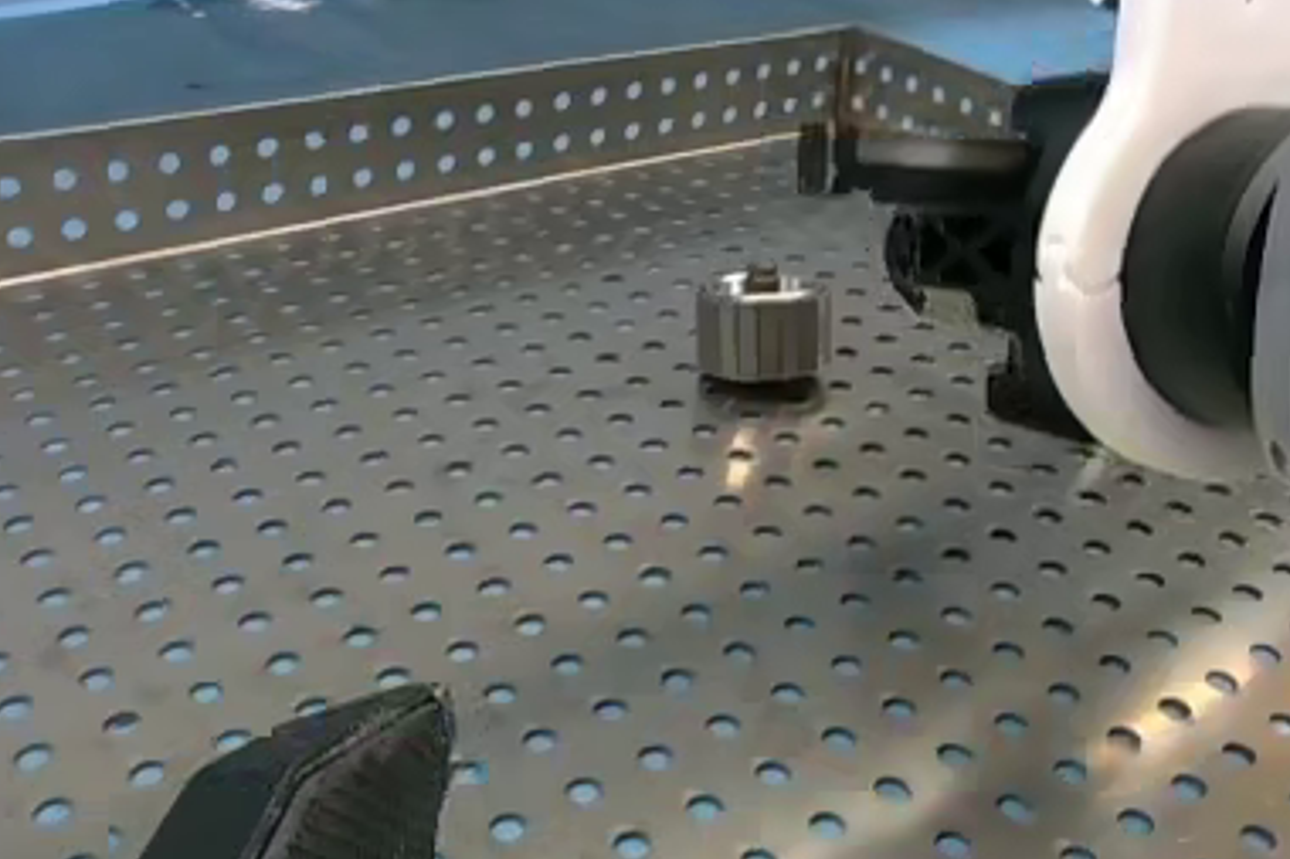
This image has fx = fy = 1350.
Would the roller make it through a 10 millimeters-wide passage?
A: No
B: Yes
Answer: A
